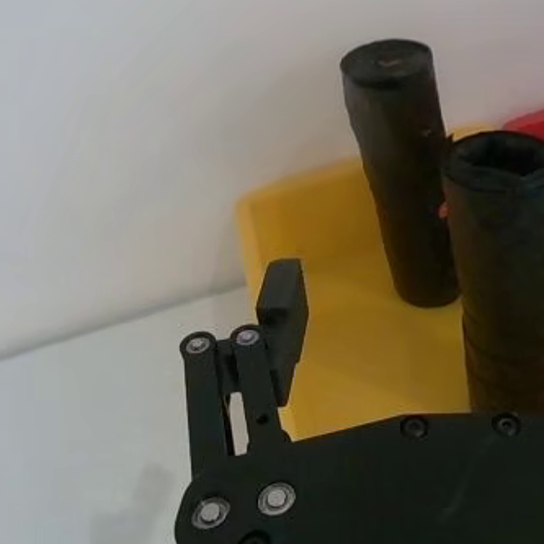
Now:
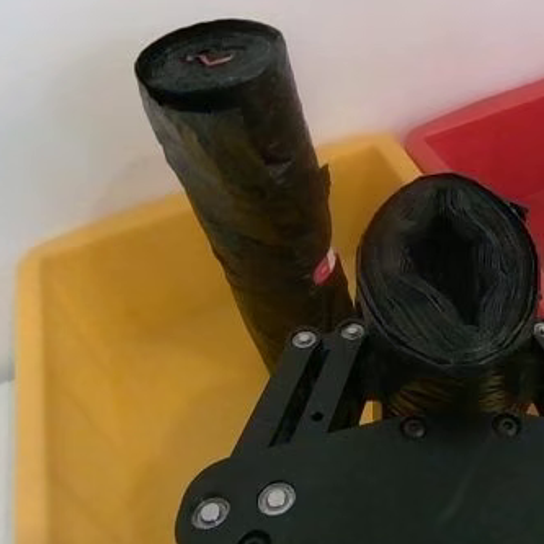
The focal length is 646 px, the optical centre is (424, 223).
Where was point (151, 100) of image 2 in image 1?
[350, 84]
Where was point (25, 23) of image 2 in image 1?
[265, 41]
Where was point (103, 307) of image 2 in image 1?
[283, 242]
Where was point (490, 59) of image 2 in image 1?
out of view
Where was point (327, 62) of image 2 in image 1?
[449, 71]
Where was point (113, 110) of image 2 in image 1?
[307, 99]
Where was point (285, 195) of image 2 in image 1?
[428, 150]
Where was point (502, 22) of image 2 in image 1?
out of view
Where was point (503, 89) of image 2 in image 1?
out of view
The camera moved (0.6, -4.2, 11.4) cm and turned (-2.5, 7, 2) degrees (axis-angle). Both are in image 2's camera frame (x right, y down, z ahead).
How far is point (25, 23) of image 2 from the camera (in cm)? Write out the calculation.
Match in image 1: (265, 41)
Lens distortion: too large to triangulate
Depth by eye ≈ 22.4 cm
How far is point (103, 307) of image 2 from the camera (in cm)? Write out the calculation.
Match in image 1: (283, 242)
Lens distortion: small
Corrected for the turn = (283, 242) rotated by (2.5, -7, -2) degrees = (198, 220)
Shift in x = 198 - 103 = 95 px
Pixels from centre = 198 - 424 = -226 px
Depth = (focal length · move right - pixels from centre · move ahead) / shift = (646 · 0.6 - (-226) · 11.4) / 95 = (387.6 - (-2576.4)) / 95 = 2964 / 95 = 31.2 cm
